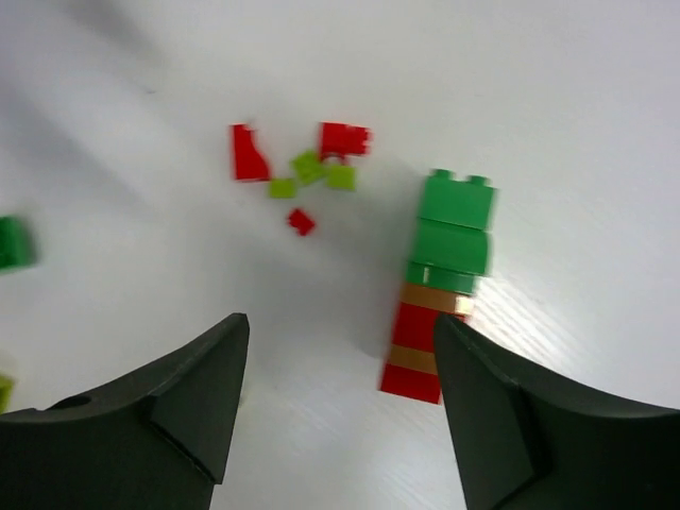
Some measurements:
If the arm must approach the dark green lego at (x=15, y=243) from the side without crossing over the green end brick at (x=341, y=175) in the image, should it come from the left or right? Left
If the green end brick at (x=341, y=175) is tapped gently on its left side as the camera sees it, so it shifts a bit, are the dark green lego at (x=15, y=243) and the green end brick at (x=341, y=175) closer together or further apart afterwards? Further apart
